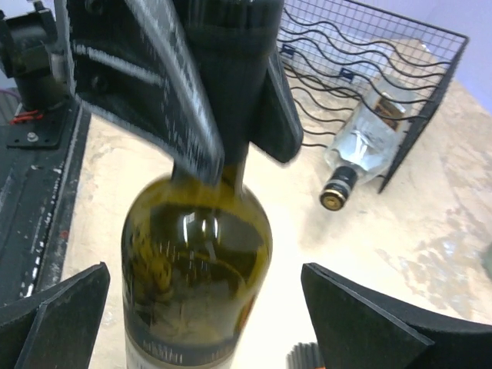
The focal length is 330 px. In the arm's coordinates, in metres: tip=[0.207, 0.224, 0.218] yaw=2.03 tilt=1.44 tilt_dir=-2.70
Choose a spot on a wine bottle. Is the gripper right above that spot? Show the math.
Wine bottle: at (196, 240)
Going straight down, the gripper lands at: (205, 270)
Gap right in the image ≈ -0.004 m
Gap up in the image ≈ 0.002 m
Image right, in the arm's axes = (cos(yaw), sin(yaw)) = (cos(2.03), sin(2.03)) = (-0.443, 0.896)
Image up, in the arm's axes = (-sin(yaw), cos(yaw)) = (-0.896, -0.443)
Move = gap right · image right + gap up · image up = -0.004 · (-0.443, 0.896) + 0.002 · (-0.896, -0.443) = (0.000, -0.004) m
Target = tip + move = (0.207, 0.224) + (0.000, -0.004) = (0.207, 0.220) m
Distance to move = √(0.000² + (-0.004)²) = 0.004 m
Lined up (within 0.02 m)? 0.004 < 0.02, so yes
